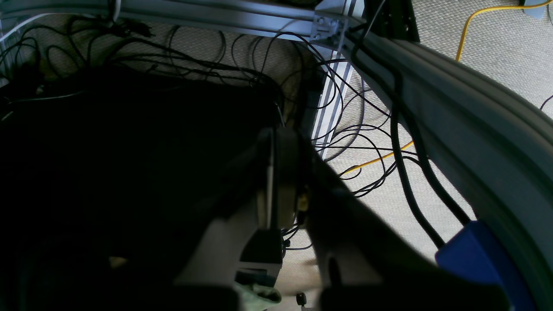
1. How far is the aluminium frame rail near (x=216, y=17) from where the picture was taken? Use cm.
48.8
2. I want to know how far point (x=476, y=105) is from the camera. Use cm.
17.4
